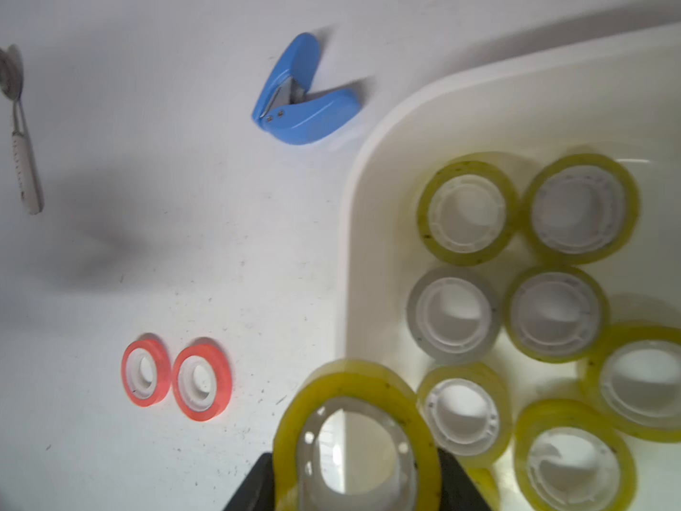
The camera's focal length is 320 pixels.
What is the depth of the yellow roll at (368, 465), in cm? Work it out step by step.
Actual size: about 3.9 cm
Endpoints: (274, 470), (439, 462)
Apparent size = sqrt((439 - 274)^2 + (470 - 462)^2) = 165 px
Depth = focal length * actual size / apparent size = 320 * 3.9 / 165 = 7.6 cm
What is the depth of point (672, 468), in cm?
14.5
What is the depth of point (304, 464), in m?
0.076
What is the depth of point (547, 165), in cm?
15.4
